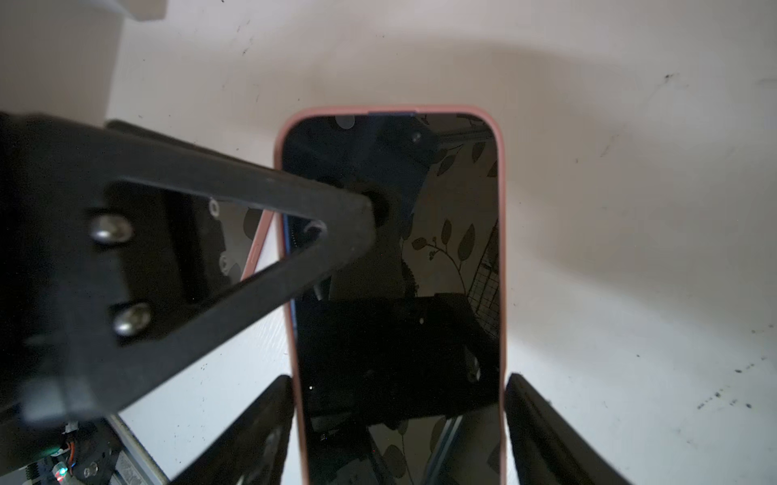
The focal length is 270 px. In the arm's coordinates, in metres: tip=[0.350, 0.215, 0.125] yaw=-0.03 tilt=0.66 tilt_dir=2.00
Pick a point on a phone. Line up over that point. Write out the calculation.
Phone: pixel (395, 260)
Where the gripper would land: (395, 391)
Offset right in the image ≈ 0.005 m
Offset up in the image ≈ 0.042 m
Image right, in the arm's axes = (cos(yaw), sin(yaw)) = (cos(-0.03), sin(-0.03)) = (1.000, -0.030)
Image up, in the arm's axes = (-sin(yaw), cos(yaw)) = (0.030, 1.000)
Move = offset right × image right + offset up × image up = 0.005 × (1.000, -0.030) + 0.042 × (0.030, 1.000) = (0.006, 0.042) m
New position = tip + move = (0.350, 0.215) + (0.006, 0.042) = (0.356, 0.257) m
Length of the move = √(0.006² + 0.042²) = 0.042 m
Lined up to begin with (within 0.02 m)? 0.042 ≥ 0.02, so no
